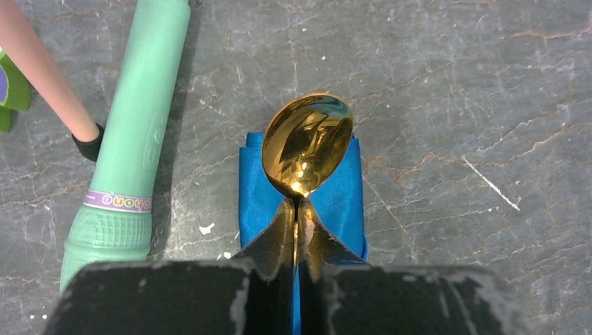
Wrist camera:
> Judging by the image, how wide do you think the spoon at (309,132) is? A rough figure will do. Say it as you would aloud.
two inches
> Work out how far the spoon at (309,132) is from the camera's viewpoint. A rough figure will do. Say it as you would aloud.
five inches
